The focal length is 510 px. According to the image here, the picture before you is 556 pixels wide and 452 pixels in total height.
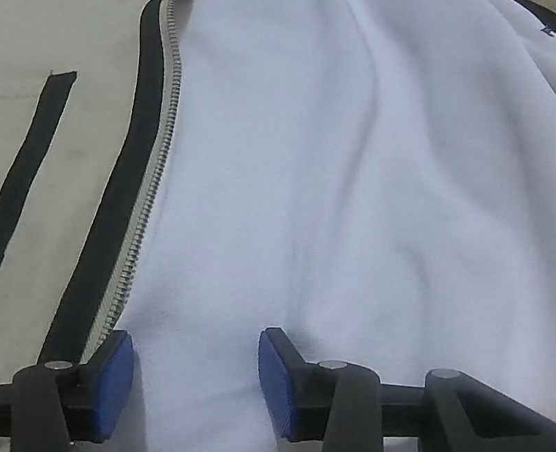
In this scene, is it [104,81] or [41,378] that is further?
[104,81]

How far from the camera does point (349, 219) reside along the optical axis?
205mm

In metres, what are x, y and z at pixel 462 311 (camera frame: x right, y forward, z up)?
(0.069, 0.181, -0.031)

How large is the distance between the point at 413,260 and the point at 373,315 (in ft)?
0.096

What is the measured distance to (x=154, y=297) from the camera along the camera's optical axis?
185 mm

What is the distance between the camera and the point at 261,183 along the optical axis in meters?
0.220

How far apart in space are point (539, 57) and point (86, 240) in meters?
0.224

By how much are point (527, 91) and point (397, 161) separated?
7.0 centimetres

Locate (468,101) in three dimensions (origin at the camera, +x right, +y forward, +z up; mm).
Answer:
(91, 230, 58)

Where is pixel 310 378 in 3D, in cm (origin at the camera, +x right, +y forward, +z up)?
(0.8, 10.8, -3.2)

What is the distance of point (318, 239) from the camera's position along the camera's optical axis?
201 millimetres

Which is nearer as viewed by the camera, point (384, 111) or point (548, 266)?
point (548, 266)

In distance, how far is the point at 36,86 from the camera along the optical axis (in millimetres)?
252

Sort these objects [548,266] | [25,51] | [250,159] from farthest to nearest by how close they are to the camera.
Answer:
[25,51] > [250,159] > [548,266]

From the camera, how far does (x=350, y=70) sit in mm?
260

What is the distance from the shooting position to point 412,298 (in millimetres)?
186

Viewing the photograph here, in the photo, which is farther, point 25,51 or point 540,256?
point 25,51

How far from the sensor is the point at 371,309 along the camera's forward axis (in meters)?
0.183

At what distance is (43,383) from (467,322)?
0.144m

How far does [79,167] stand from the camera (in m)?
0.217

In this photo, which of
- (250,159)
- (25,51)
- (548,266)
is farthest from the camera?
(25,51)

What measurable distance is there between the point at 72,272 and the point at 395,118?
158mm

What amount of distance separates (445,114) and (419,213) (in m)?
0.058
